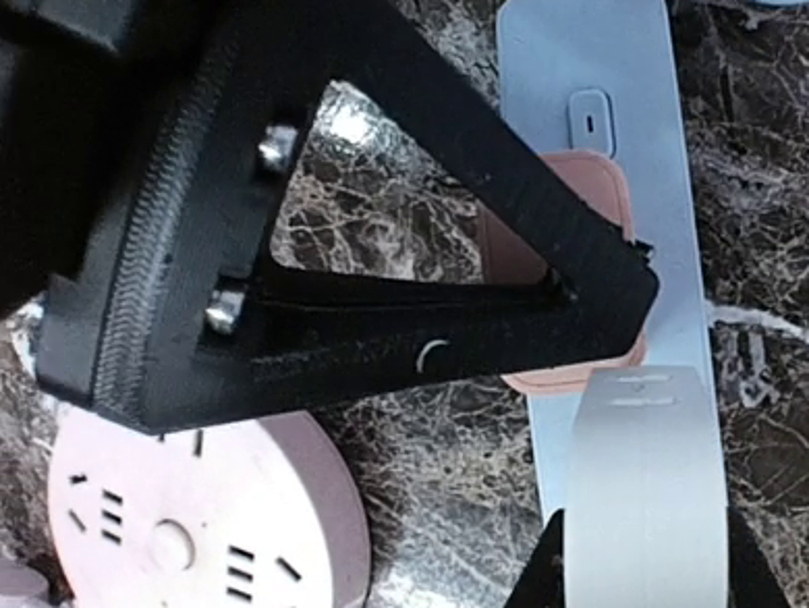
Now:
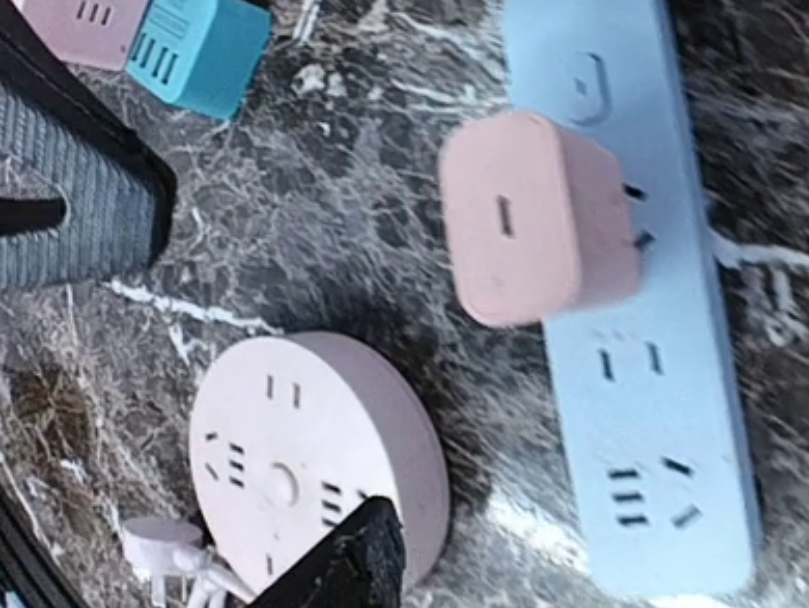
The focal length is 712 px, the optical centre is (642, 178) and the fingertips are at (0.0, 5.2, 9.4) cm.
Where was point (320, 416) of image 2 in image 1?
[229, 468]
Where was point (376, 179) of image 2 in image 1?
[296, 190]
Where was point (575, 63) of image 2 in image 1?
[588, 99]
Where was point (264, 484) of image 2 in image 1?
[149, 542]
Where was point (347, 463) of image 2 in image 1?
[264, 526]
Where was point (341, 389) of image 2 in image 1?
[259, 439]
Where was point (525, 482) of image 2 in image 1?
[461, 544]
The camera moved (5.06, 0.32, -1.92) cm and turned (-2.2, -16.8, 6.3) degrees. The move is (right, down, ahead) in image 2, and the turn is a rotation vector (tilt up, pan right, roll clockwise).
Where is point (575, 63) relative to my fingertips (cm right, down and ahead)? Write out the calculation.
Same point in image 1: (588, 99)
Lens distortion: small
Without the rotation = (588, 99) rotated by (2.2, 16.8, -6.3) degrees = (789, 64)
Shift in x = 789 − 575 = 214 px
Pixels from centre = 789 − 642 = 147 px
Depth = (focal length × move right − pixels from centre × move ahead) / shift = (712 × 5.06 − 147 × (-1.92)) / 214 = (3602.72 − (-282.24)) / 214 = 3884.96 / 214 = 18.2 cm
Right of the camera = (x − centre x) × depth / focal length = (575 − 642) × 18.2 / 712 = -1.7 cm
Down from the camera = (y − centre y) × depth / focal length = (63 − 178) × 18.2 / 712 = -2.9 cm
Offset = (right, down, depth) − fingertips = (-1.7, -2.9, 18.2) − (0.0, 5.2, 9.4) = (-1.7, -8.1, 8.8) cm
Between the fingers? no
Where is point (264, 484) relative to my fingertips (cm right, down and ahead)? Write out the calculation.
Same point in image 1: (149, 542)
Lens distortion: too large to triangulate
Estimated depth ≈ 19.9 cm
Right of the camera ≈ -12.6 cm
Down from the camera ≈ 10.2 cm
Offset = (right, down, depth) − fingertips = (-12.6, 10.2, 19.9) − (0.0, 5.2, 9.4) = (-12.6, 5.0, 10.5) cm
Between the fingers? no
